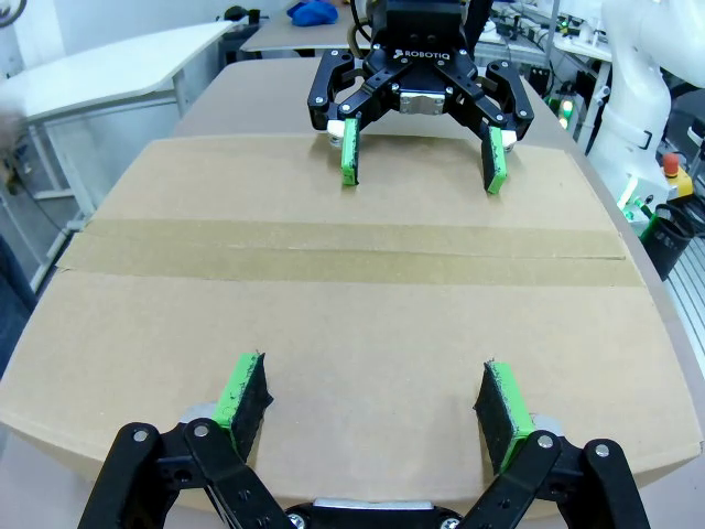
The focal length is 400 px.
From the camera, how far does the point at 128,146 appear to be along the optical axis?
159.8 cm

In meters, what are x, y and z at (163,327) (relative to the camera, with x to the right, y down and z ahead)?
(-0.087, 0.026, 0.169)

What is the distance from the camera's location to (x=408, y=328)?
0.170m

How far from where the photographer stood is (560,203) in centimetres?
23.4

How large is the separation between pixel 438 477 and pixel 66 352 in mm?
173

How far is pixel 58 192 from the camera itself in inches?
71.70

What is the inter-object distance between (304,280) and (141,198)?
5.40 inches

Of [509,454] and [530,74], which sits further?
[530,74]

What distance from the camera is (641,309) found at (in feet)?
0.571

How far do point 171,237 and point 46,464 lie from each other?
204 mm

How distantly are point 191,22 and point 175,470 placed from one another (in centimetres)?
277.3

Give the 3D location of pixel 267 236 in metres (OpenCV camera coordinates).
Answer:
(-0.046, -0.018, 0.211)

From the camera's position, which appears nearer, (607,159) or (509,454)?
(509,454)

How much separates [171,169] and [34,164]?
2368 mm

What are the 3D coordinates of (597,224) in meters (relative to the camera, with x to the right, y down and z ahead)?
(0.155, -0.029, 0.220)

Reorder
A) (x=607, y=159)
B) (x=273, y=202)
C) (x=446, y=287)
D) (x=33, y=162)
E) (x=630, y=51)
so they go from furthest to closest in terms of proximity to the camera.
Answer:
1. (x=33, y=162)
2. (x=607, y=159)
3. (x=630, y=51)
4. (x=273, y=202)
5. (x=446, y=287)

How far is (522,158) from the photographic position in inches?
10.88

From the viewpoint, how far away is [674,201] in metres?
0.607

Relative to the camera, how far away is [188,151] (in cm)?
27.5

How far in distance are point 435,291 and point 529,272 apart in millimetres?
54

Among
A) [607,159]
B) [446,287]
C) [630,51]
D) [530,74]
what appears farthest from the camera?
[530,74]

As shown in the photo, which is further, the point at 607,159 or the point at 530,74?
the point at 530,74

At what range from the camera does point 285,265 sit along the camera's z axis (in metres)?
0.196
